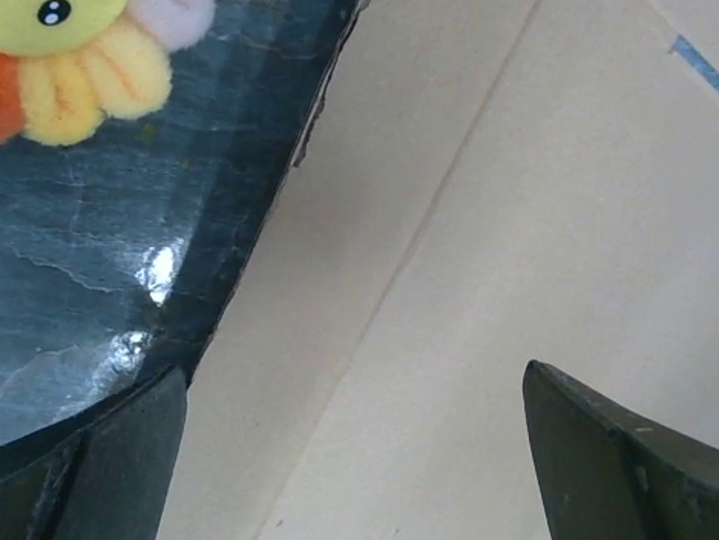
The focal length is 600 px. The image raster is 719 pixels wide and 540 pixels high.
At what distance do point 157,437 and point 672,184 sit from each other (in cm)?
20.9

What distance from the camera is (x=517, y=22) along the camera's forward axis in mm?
166

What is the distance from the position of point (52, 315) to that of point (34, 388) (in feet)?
0.07

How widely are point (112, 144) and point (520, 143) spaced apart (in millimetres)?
118

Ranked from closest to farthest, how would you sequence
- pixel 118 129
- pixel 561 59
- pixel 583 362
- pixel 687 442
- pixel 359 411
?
pixel 687 442
pixel 118 129
pixel 561 59
pixel 359 411
pixel 583 362

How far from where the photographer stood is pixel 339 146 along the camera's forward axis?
0.16m

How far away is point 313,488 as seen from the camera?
0.713 ft

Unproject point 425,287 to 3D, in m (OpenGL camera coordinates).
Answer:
(0.022, -0.006, -0.197)

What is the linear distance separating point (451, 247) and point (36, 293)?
11.9cm

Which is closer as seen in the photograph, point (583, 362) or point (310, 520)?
point (310, 520)

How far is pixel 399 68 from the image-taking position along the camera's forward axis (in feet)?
0.51

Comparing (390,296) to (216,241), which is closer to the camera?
(216,241)

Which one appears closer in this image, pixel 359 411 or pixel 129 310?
pixel 129 310

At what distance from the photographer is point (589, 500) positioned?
4.11 inches

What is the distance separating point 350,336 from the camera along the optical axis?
0.19m

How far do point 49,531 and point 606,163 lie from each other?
0.20m

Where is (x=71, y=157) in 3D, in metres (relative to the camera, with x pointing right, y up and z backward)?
(-0.062, 0.024, -0.129)

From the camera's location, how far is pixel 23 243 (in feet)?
0.43

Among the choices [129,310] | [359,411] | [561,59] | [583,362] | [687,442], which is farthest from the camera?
[583,362]

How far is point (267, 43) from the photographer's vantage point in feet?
0.45

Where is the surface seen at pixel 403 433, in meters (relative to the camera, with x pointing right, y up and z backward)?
(0.017, -0.062, -0.227)

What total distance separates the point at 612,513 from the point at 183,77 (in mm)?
120

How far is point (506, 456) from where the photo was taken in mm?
270
